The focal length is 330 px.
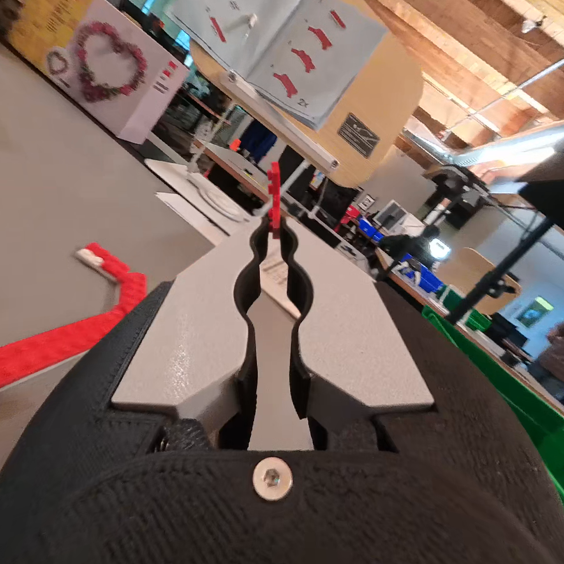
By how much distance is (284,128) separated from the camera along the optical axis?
445mm

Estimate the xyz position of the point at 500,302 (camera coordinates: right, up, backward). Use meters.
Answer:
(1.111, -0.089, -1.724)

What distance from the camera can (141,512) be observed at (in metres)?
0.05

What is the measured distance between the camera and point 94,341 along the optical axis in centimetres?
17.3

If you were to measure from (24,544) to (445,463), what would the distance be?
0.207 feet

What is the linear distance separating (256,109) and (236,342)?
43.4 centimetres

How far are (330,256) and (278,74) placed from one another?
16.15 inches

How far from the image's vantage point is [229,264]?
0.340 feet

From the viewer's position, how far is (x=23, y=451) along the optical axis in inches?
2.35

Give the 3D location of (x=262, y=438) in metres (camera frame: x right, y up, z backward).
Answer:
(-0.012, -0.093, -0.213)

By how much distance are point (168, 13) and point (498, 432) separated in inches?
20.08

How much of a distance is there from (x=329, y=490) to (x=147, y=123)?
55.8cm

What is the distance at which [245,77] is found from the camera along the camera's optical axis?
42.6cm

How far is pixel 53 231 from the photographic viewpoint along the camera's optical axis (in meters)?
0.22

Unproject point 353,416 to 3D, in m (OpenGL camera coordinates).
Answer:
(0.014, -0.026, -0.068)

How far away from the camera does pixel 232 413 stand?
0.08 m

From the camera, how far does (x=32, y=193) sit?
239 millimetres
